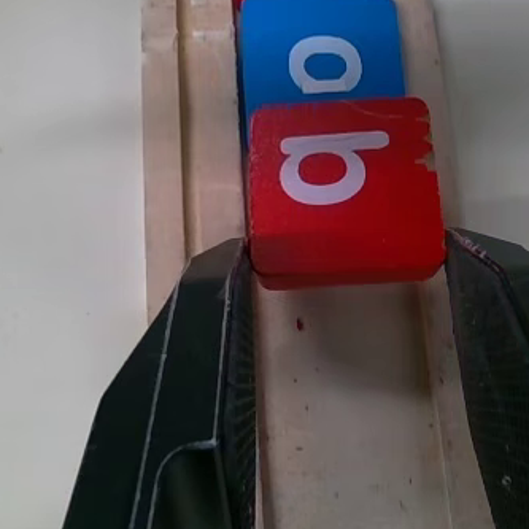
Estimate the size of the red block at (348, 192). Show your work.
Actual size ≈ 3.0 cm
Edge pixels: (248, 199), (437, 187)
Size in pixels = √((437 − 248)² + (199 − 187)²) = 189 px
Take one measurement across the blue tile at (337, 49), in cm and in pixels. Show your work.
Actual size ≈ 3.3 cm
Edge pixels: (239, 59), (399, 44)
Size in pixels = √((399 − 239)² + (59 − 44)²) = 161 px
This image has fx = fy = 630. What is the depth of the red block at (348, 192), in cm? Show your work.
Distance = focal length × actual size ÷ size in pixels = 630 × 3.0 ÷ 189 = 10.0 cm
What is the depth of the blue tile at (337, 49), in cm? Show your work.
Distance = focal length × actual size ÷ size in pixels = 630 × 3.3 ÷ 161 = 12.9 cm
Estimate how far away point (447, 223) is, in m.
0.126
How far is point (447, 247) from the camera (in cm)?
9.6
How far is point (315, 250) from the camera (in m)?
0.096
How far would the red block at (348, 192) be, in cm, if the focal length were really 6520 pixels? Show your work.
Distance = focal length × actual size ÷ size in pixels = 6520 × 3.0 ÷ 189 = 103.5 cm
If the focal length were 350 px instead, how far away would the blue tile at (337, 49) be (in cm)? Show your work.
Distance = focal length × actual size ÷ size in pixels = 350 × 3.3 ÷ 161 = 7.2 cm
